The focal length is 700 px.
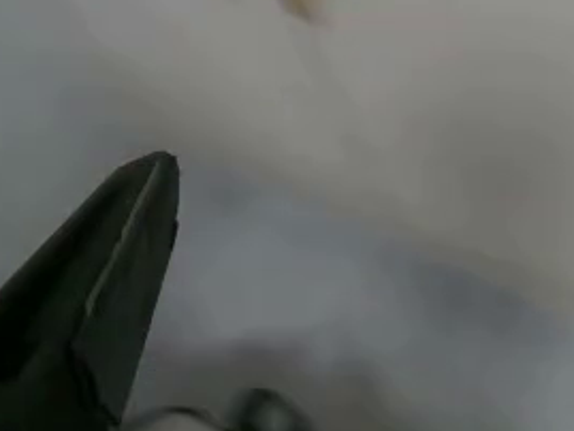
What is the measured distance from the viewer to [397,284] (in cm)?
90.5

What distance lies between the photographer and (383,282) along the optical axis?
0.913m

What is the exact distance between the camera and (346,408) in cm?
87.4

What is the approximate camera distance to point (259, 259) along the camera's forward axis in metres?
1.001

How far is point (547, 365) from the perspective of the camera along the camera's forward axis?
2.601 ft

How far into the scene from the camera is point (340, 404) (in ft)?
2.883

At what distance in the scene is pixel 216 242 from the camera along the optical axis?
1039mm

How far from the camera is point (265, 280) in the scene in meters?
0.985
